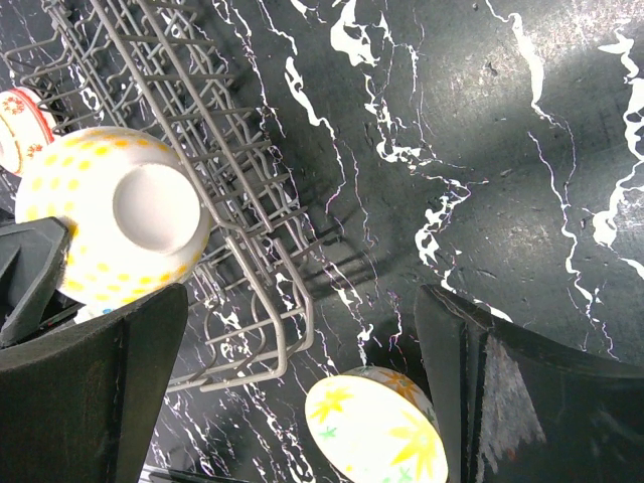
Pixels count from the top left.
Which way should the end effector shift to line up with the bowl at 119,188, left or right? Left
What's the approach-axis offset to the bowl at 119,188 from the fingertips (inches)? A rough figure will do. 3 inches
